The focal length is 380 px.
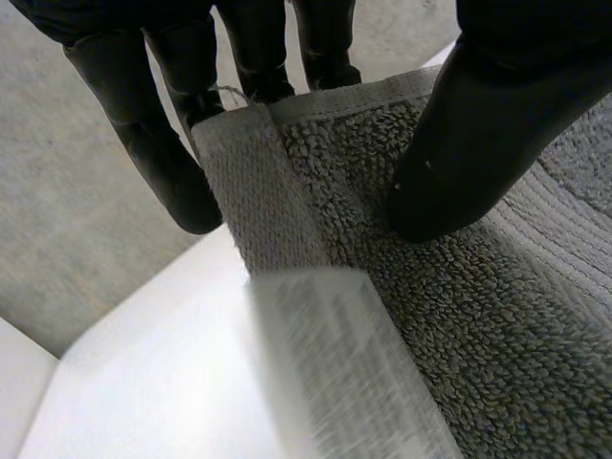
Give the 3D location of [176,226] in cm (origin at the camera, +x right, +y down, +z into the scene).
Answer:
(-19.0, -1.0, 54.7)

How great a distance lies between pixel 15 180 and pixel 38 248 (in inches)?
3.56

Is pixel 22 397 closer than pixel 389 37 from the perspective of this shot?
Yes

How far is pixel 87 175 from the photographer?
49.0cm

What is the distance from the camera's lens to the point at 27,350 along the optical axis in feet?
1.57

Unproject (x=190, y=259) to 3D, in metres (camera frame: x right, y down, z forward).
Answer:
(-0.163, 0.038, 0.527)

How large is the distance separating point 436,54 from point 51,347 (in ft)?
2.44

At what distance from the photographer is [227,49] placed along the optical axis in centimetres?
51.2

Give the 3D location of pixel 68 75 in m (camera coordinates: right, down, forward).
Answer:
(-0.293, -0.194, 0.456)

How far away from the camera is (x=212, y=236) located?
550mm

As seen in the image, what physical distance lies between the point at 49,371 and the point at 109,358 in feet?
0.41

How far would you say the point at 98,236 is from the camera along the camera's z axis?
513mm

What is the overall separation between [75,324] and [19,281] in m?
0.09

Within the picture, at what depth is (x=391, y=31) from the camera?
592 mm

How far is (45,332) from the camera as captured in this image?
51.6cm

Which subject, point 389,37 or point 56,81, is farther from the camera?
point 389,37

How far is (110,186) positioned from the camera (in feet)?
1.65

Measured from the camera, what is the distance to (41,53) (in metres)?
0.44

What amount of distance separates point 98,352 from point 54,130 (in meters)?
0.28

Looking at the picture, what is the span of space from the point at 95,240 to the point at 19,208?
0.09 meters

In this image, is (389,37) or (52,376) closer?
(52,376)
